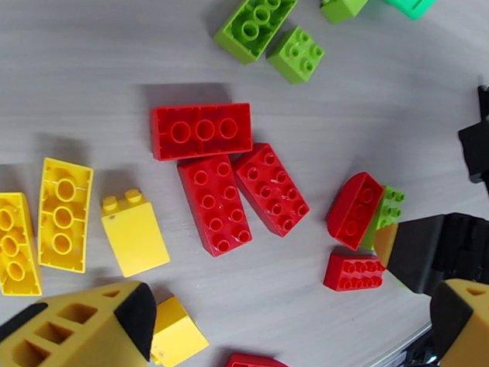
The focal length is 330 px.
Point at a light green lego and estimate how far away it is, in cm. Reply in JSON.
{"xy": [296, 56], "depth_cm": 23.5}
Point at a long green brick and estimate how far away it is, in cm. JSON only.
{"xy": [245, 36], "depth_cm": 21.2}
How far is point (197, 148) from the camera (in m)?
0.199
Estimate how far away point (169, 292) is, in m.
0.207
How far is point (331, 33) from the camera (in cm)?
28.5
